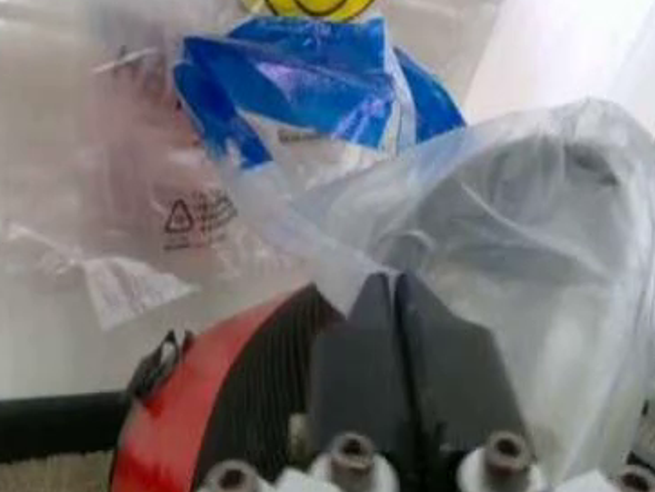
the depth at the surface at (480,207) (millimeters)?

167

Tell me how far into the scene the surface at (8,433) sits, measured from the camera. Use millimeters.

466

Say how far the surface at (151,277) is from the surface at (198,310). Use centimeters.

11.1

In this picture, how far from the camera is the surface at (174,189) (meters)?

0.365

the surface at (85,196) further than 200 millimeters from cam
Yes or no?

Yes.

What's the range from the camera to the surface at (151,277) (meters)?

0.379

